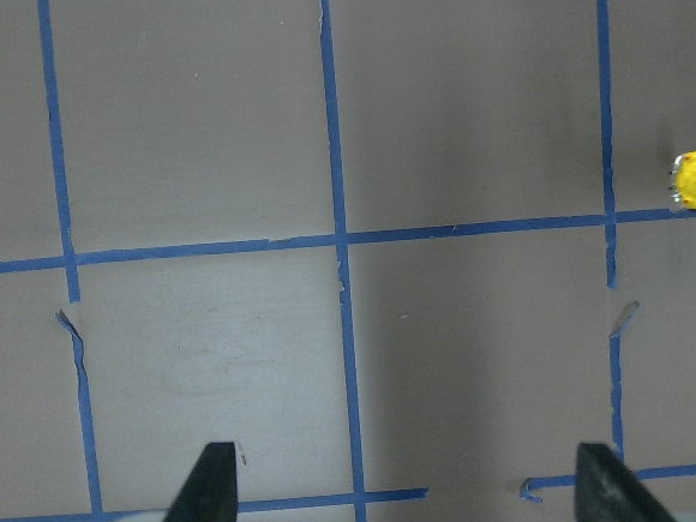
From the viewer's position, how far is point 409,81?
481 mm

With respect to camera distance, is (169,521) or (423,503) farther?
(423,503)

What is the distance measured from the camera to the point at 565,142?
0.484 m

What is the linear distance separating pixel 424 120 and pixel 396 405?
0.256 metres

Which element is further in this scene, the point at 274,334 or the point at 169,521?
the point at 274,334

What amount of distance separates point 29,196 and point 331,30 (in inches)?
11.88

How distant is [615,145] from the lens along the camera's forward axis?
0.484 metres

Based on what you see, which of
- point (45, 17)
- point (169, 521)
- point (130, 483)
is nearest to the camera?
point (169, 521)

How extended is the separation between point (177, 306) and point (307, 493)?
0.686 feet

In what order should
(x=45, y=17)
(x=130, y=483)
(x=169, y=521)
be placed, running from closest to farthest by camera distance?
(x=169, y=521)
(x=45, y=17)
(x=130, y=483)

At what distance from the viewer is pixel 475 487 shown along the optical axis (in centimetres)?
51.2

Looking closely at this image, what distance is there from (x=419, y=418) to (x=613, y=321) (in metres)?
0.197

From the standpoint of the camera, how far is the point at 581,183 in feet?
1.598

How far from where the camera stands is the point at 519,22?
0.475 m

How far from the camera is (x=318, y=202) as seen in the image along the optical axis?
0.489 meters

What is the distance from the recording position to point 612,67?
478 millimetres

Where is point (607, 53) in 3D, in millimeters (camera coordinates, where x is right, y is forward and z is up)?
(227, 477, 182)

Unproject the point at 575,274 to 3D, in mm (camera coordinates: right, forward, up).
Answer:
(204, 494, -12)

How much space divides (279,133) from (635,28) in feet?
1.064

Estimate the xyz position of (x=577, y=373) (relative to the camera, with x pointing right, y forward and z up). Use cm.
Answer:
(20.9, 50.2, -10.3)

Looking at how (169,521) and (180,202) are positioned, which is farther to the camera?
(180,202)

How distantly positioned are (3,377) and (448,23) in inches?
19.89

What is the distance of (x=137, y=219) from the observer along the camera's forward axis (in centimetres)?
49.3
